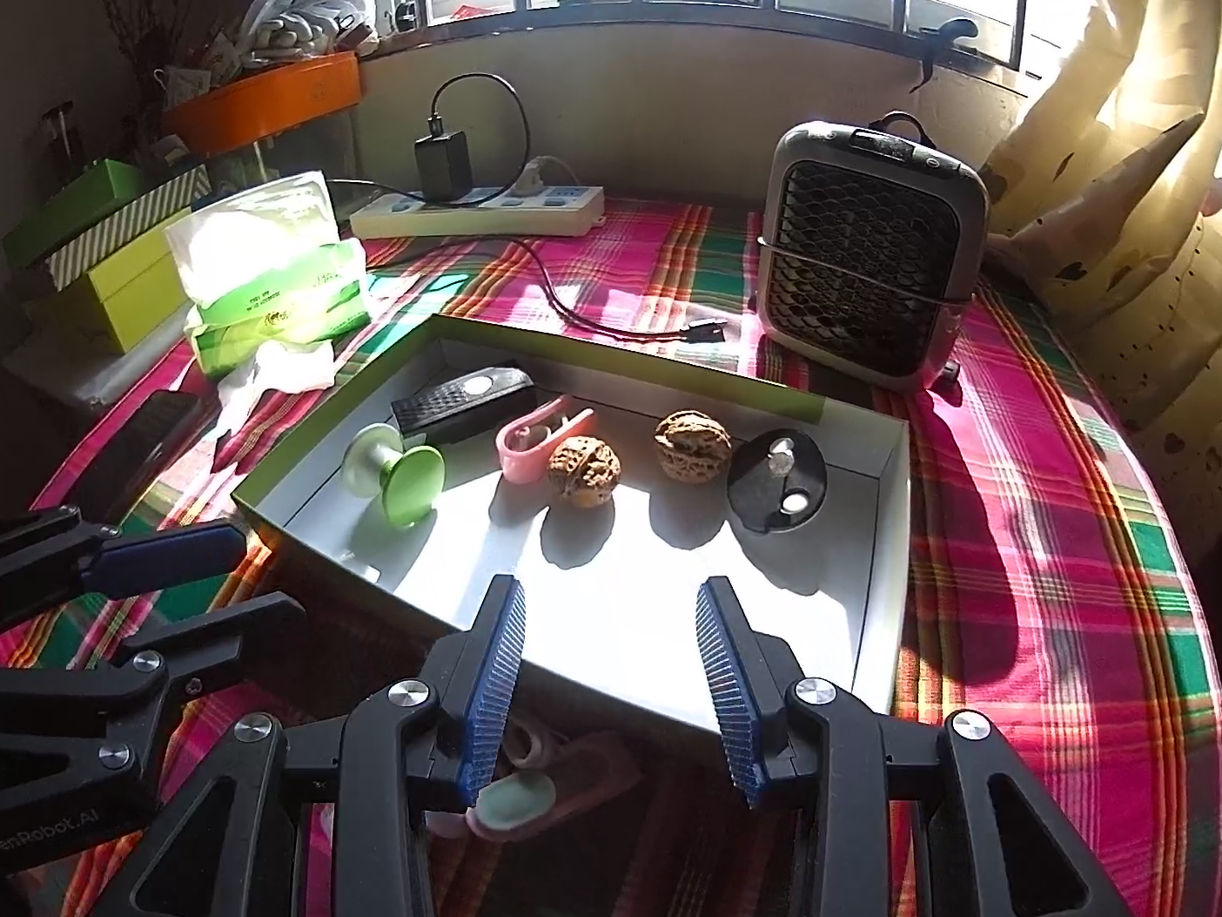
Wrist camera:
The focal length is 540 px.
Q1. Give the 3D distance separating the black disc near column 775, row 486 and the black remote near column 461, row 407. Tell me briefly.
A1. Close to 0.137 m.

Q2. Check whether the black remote near column 461, row 407 measures more than 0.07 m from side to side.
A2. nope

Q3. What's the end-to-end length of the black remote near column 461, row 407? Tell me briefly.
A3. It comes to about 0.064 m.

Q4. Next, the distance between the pink clip near column 529, row 442 and the box near column 611, row 576. Tell me briefly.
A4. ~0.070 m

Q5. Which is closer to the camera if you compare the box near column 611, row 576 and the pink clip near column 529, row 442? Tell me briefly.
A5. The box is in front.

